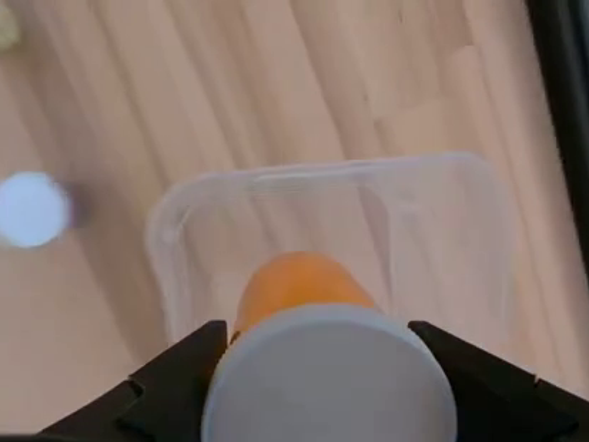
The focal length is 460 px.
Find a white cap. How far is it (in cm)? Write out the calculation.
Position in the image: (328, 435)
Opposite edges: (206, 409), (454, 409)
Size in the image = 454 - 206 = 248 px
Physical size ≈ 4.0 cm
Distance = focal length × physical size / size in the image = 460 × 4.0 / 248 = 7.4 cm
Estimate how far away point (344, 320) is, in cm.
7.1
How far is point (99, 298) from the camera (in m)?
0.233
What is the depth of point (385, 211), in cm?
25.9
